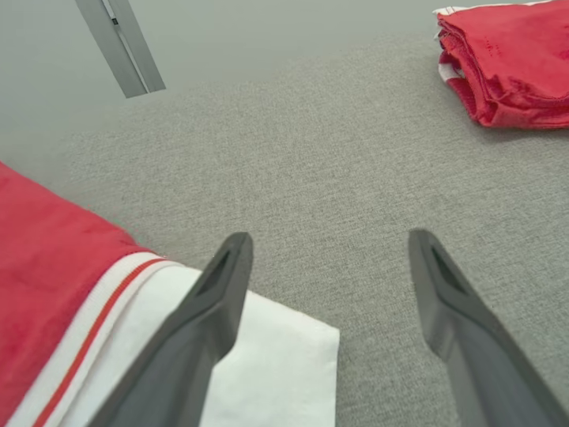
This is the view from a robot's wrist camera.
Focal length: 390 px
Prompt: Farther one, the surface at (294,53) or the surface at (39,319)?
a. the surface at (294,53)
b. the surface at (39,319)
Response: a

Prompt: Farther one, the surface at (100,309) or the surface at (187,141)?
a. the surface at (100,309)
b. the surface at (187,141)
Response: b

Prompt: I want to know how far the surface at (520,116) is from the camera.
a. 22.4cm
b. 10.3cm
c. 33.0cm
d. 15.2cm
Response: a

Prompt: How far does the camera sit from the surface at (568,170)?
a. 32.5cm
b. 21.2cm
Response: b

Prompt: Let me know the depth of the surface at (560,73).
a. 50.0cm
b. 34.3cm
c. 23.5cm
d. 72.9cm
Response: c

